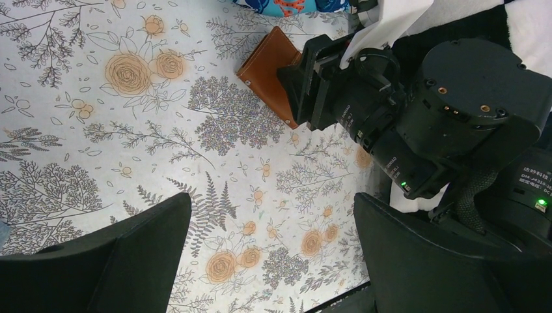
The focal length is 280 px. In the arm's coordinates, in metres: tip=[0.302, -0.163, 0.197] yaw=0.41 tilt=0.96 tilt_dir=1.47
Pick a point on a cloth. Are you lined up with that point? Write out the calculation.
Cloth: pixel (272, 202)
Where the gripper would land if it went straight down: (175, 165)
Offset right in the image ≈ 0.126 m
Offset up in the image ≈ -0.056 m
Image right, in the arm's axes = (cos(yaw), sin(yaw)) = (cos(0.41), sin(0.41)) = (0.917, 0.399)
Image up, in the arm's axes = (-sin(yaw), cos(yaw)) = (-0.399, 0.917)
Move = offset right · image right + offset up · image up = 0.126 · (0.917, 0.399) + (-0.056) · (-0.399, 0.917) = (0.138, -0.001) m
Target = tip + move = (0.302, -0.163) + (0.138, -0.001) = (0.440, -0.164) m
Distance to move = √(0.138² + (-0.001)²) = 0.138 m
Lined up (within 0.02 m)? 0.138 ≥ 0.02, so no
